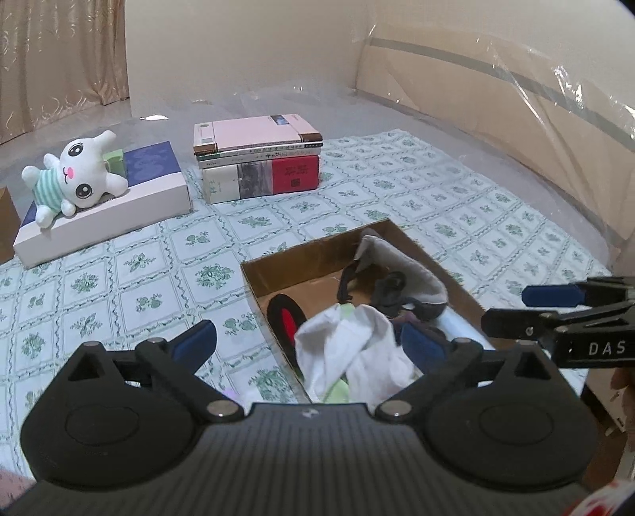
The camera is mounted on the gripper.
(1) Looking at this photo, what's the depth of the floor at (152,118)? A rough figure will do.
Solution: 0.95 m
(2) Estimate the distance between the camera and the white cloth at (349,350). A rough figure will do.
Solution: 0.24 m
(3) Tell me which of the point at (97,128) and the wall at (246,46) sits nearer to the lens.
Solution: the point at (97,128)
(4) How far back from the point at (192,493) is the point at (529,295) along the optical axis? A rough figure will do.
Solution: 0.16 m
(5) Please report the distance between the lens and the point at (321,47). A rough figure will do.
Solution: 1.27 m
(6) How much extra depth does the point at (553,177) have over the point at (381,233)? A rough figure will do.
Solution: 0.39 m
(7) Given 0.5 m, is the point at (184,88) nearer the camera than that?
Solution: no
